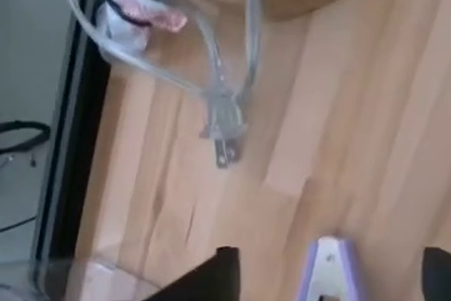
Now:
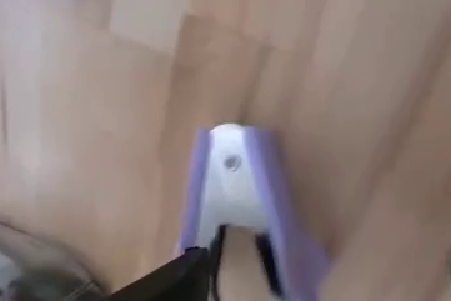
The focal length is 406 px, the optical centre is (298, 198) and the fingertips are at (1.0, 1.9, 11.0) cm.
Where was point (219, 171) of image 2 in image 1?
[322, 263]
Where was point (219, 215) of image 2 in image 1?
[319, 289]
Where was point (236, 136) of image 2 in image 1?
[333, 243]
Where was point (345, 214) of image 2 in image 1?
[396, 295]
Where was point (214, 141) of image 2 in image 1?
[320, 246]
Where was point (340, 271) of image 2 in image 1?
out of view
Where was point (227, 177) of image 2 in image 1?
[327, 267]
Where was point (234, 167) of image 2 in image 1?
[331, 261]
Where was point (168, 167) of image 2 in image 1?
[286, 263]
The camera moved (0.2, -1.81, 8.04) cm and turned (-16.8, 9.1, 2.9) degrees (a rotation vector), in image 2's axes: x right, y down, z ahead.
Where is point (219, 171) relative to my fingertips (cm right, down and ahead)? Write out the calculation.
Match in image 1: (322, 263)
Lens distortion: small
Without the rotation = (322, 263) rotated by (16.8, -9.1, -2.9) degrees = (257, 143)
Disparity in x = 257 - 219 = 38 px
Pixels from centre = 257 - 298 = -41 px
Depth = (focal length * move right - pixels from centre * move ahead) / disparity = (406 * 0.2 - (-41) * 8.04) / 38 = (81.2 - (-329.64)) / 38 = 410.84 / 38 = 10.8 cm
Right of the camera = (x - centre x) * depth / focal length = (219 - 298) * 10.8 / 406 = -2.1 cm
Down from the camera = (y - centre y) * depth / focal length = (171 - 198) * 10.8 / 406 = -0.7 cm
From the fingertips = (right, down, depth) - fingertips = (-2.1, -0.7, 10.8) - (1.0, 1.9, 11.0) = (-3.1, -2.6, -0.2) cm
Between the fingers? no
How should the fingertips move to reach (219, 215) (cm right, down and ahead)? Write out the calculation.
Match in image 1: (319, 289)
Lens distortion: small
Without the rotation = (319, 289) rotated by (16.8, -9.1, -2.9) degrees = (256, 169)
Disparity in y = 169 - 215 = -46 px
Pixels from centre = 169 - 198 = -29 px
Depth = (focal length * move down - pixels from centre * move ahead) / disparity = (406 * (-1.81) - (-29) * 8.04) / (-46) = (-734.86 - (-233.16)) / (-46) = -501.7 / (-46) = 10.9 cm
Right of the camera = (x - centre x) * depth / focal length = (219 - 298) * 10.9 / 406 = -2.1 cm
Down from the camera = (y - centre y) * depth / focal length = (215 - 198) * 10.9 / 406 = 0.5 cm
From the fingertips = (right, down, depth) - fingertips = (-2.1, 0.5, 10.9) - (1.0, 1.9, 11.0) = (-3.1, -1.4, -0.1) cm
Between the fingers? maybe
